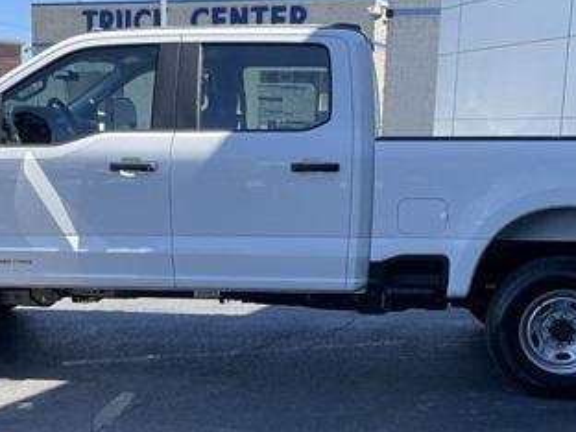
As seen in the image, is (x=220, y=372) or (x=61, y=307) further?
(x=61, y=307)

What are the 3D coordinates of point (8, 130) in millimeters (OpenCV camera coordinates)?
(-1796, -546, 6093)

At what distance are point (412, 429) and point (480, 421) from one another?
1.52 ft

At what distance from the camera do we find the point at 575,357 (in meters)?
5.99

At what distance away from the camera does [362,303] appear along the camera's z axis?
20.0ft

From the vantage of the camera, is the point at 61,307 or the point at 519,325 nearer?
the point at 519,325

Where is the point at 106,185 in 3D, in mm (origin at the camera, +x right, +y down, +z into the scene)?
(-1155, -190, 5984)

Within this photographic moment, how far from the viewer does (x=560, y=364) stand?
6.00 meters

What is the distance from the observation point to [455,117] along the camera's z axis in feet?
47.9

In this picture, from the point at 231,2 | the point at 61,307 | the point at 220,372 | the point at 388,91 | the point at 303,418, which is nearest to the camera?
the point at 303,418

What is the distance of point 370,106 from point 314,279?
3.80ft

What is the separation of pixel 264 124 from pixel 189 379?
1.80 meters

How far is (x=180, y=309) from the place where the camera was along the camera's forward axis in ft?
28.8

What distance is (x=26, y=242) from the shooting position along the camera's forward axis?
6.11 meters

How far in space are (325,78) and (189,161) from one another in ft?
3.34

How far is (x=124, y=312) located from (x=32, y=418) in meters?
3.10

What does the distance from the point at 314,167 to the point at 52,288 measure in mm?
1959

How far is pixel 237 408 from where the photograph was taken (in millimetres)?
5653

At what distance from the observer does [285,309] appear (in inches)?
349

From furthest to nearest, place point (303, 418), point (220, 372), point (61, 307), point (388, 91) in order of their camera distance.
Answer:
point (388, 91) > point (61, 307) > point (220, 372) > point (303, 418)

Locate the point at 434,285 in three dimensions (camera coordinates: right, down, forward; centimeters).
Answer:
(94, 45, 595)

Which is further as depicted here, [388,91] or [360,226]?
[388,91]

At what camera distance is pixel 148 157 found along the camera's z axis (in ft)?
19.5
